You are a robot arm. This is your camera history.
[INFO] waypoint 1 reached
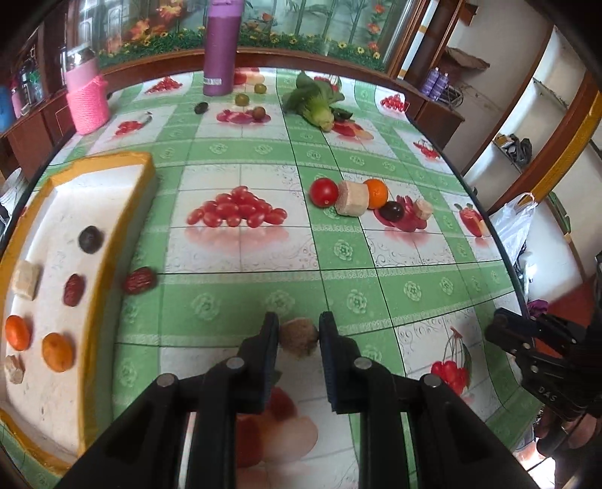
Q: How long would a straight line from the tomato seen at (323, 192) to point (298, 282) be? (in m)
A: approximately 0.094m
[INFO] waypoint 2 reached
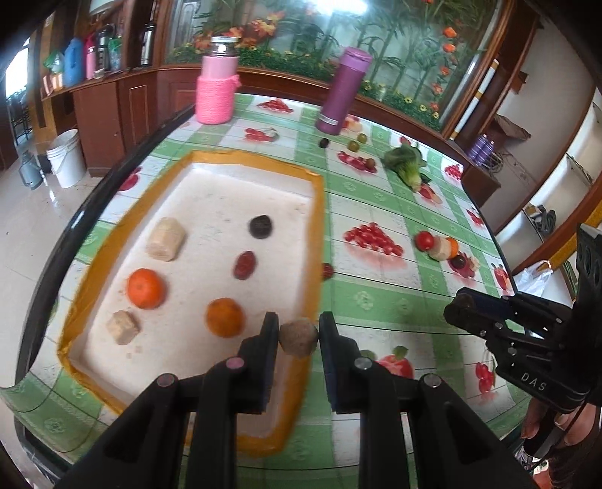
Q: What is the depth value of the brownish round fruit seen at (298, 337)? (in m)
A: approximately 0.109m
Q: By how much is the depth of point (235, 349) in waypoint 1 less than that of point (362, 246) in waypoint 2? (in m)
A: 0.133m
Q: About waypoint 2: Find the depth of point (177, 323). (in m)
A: approximately 0.173m
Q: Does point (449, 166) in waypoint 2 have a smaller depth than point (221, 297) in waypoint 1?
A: no
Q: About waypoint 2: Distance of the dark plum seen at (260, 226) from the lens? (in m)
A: approximately 0.238m
